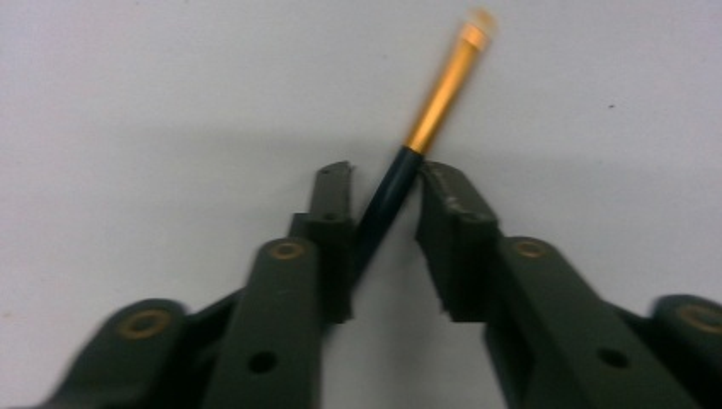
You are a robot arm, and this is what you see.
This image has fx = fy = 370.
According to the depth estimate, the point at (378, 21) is 10 centimeters from the camera.
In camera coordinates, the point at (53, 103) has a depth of 10 centimeters.
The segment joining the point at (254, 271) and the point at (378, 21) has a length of 8 centimeters.
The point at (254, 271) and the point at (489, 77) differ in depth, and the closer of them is the point at (254, 271).
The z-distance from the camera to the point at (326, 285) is 8 centimeters.
